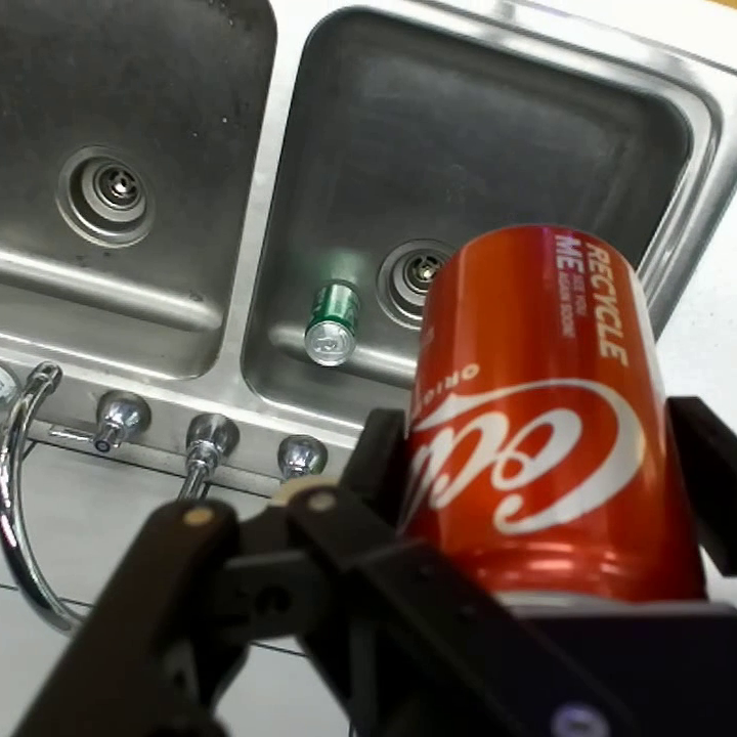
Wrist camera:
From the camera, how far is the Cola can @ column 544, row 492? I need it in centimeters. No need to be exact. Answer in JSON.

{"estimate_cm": 13}

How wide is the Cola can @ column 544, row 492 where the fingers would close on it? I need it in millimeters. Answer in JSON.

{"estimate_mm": 50}

